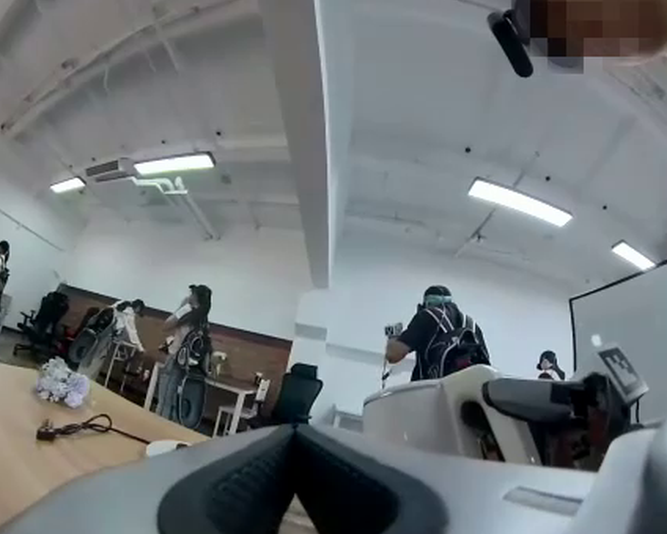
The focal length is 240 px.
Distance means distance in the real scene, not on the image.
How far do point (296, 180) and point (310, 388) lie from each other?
2145mm

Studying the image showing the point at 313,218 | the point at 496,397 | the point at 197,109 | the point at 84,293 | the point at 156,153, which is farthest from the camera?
the point at 84,293

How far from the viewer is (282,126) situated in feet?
8.490

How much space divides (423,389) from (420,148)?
298.3 centimetres

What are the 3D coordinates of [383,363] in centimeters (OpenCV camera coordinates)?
(69.6, 127.2, 302.6)

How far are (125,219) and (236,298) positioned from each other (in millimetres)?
3500

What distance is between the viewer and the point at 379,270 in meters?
3.563

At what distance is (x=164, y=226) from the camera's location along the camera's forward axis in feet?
13.077

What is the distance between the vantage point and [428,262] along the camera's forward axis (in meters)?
3.645

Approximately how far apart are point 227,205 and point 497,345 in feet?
15.463

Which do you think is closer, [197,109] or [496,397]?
[496,397]

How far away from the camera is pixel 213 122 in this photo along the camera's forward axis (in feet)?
8.337

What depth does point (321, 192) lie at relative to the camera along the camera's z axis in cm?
168.4

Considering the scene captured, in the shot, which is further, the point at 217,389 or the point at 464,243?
the point at 464,243

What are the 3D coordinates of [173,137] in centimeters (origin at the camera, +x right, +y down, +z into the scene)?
(-209.2, -187.7, 271.5)

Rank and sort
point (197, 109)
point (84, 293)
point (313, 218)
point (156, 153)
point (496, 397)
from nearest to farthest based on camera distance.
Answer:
1. point (496, 397)
2. point (313, 218)
3. point (197, 109)
4. point (156, 153)
5. point (84, 293)

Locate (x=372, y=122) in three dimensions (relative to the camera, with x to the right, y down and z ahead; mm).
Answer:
(445, -1584, 2494)

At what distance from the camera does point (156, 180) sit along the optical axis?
257.4 centimetres

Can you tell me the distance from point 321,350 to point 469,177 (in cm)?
282.6

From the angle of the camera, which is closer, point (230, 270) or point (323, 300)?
point (323, 300)

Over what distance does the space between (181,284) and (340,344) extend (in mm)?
2767

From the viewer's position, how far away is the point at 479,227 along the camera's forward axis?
10.853 feet

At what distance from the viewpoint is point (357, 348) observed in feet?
10.052
